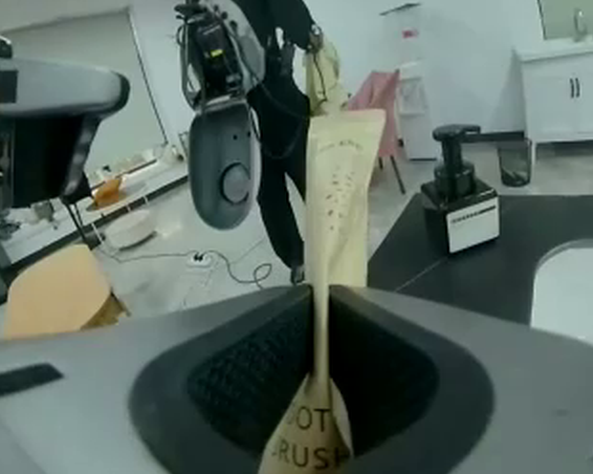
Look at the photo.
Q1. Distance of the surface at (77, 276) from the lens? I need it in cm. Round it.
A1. It's 123 cm away.

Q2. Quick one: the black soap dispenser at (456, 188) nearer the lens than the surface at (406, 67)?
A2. Yes.

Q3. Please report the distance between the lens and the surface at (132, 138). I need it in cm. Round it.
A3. Roughly 368 cm from the viewpoint.

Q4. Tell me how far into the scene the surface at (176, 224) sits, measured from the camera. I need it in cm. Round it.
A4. Estimated at 275 cm.

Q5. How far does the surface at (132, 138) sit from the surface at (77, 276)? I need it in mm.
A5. That's roughly 3189 mm.

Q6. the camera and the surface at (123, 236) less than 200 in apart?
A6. Yes.

